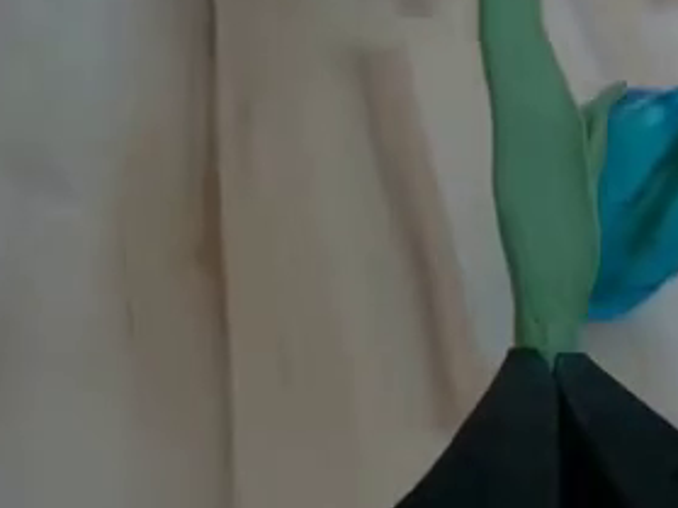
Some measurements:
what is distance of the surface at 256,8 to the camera 38.5 cm.
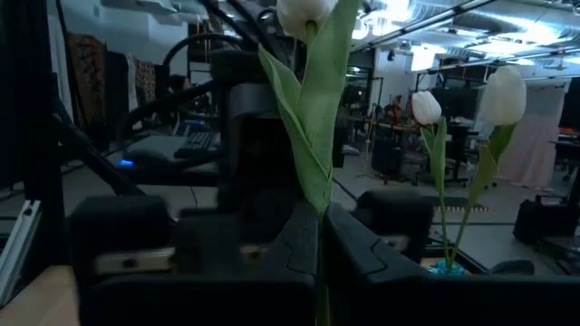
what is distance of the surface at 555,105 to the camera 410.4 cm.
